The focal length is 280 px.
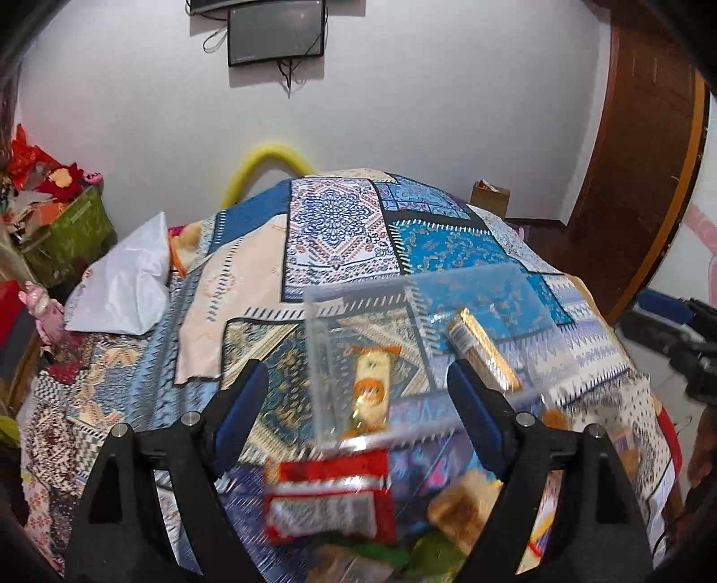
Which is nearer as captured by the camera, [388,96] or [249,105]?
[249,105]

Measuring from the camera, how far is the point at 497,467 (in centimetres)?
6.1

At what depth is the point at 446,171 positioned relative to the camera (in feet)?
4.476

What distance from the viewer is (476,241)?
0.478 metres

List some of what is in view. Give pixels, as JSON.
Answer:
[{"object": "clear box", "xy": [493, 278]}]

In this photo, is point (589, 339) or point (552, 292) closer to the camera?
point (589, 339)

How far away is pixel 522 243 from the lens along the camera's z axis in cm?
53.4

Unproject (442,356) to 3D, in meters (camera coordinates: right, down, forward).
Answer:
(0.095, 0.077, 0.302)

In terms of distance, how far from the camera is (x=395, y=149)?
4.046 ft

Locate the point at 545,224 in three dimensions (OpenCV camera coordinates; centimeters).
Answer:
(147.5, -51.4, 178.1)

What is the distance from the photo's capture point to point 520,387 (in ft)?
0.763

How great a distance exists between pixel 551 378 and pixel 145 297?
0.840 meters

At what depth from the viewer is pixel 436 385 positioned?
10.94 inches

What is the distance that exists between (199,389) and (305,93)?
119.6 centimetres

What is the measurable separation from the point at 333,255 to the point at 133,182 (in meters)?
1.344

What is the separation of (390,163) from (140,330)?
4.180ft

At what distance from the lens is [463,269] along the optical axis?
304mm

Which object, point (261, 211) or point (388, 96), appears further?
point (388, 96)
